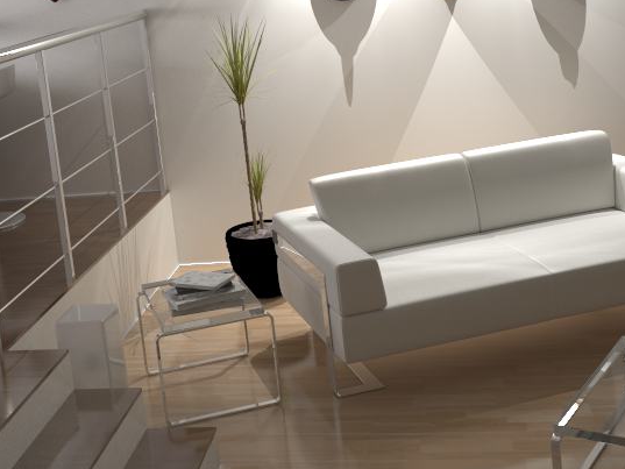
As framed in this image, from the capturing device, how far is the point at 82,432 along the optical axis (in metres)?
3.36

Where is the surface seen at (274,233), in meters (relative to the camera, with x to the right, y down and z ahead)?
(-0.17, -0.01, 4.66)

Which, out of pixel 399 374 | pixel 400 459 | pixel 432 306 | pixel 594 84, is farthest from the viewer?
pixel 594 84

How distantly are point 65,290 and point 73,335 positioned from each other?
0.49 metres

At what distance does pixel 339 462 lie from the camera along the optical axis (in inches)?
144

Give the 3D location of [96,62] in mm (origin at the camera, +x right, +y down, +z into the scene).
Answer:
(-1236, -975, 5696)

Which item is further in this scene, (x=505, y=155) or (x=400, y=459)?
(x=505, y=155)

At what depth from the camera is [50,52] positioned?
5.71 meters

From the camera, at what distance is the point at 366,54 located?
18.0 feet

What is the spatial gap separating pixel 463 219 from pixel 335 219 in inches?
23.5

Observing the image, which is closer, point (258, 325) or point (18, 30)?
point (258, 325)

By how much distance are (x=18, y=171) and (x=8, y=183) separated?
97 millimetres

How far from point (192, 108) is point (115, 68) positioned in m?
0.50

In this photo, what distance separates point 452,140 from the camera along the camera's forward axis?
5578mm

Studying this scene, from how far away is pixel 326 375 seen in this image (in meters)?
4.36

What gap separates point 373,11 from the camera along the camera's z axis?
5.43m

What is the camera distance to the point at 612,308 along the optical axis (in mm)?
4764

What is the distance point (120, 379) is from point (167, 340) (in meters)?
0.91

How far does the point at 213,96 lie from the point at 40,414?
8.76 feet

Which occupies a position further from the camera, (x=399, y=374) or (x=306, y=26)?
(x=306, y=26)

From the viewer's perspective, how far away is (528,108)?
18.0ft

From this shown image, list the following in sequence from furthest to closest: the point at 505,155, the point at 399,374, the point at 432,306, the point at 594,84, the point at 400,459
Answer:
the point at 594,84 → the point at 505,155 → the point at 399,374 → the point at 432,306 → the point at 400,459

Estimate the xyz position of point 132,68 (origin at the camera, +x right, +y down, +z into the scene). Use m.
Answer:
(-1.02, -0.94, 5.68)
